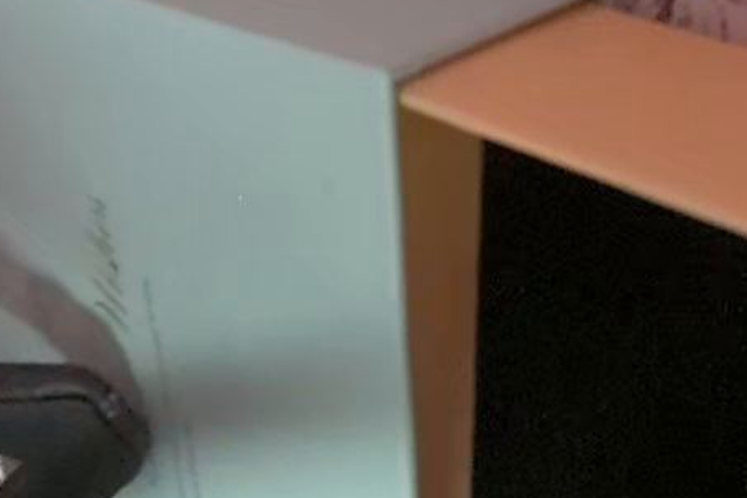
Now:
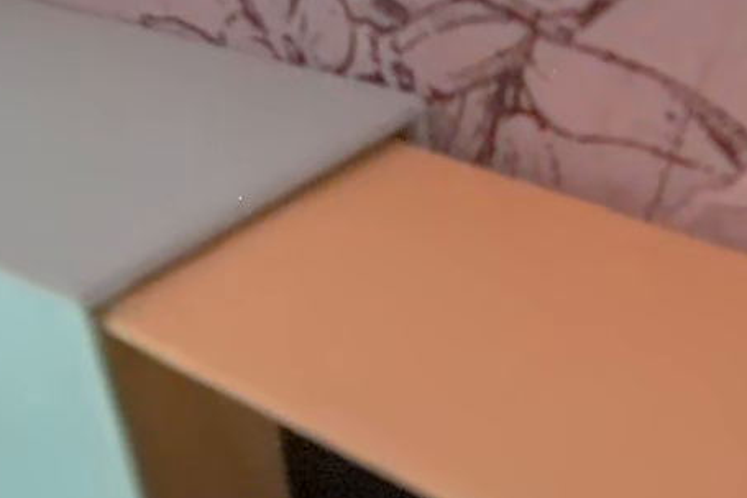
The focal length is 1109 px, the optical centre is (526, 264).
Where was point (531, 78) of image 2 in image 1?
out of view
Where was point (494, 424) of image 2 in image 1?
[721, 170]
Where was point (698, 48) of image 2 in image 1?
out of view
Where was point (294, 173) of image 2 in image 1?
[522, 12]
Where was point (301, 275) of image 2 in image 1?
[544, 77]
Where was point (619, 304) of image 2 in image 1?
out of view
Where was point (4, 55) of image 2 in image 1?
out of view
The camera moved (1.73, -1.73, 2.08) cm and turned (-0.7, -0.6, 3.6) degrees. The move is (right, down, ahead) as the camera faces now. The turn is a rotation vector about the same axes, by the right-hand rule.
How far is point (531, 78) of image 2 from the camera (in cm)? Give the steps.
In image 1: out of view, so can't triangulate
Depth ≈ 8.8 cm
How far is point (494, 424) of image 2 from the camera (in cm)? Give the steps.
In image 1: (721, 170)
Lens distortion: small, but non-square pixels can throw off triangulation
Depth ≈ 6.4 cm
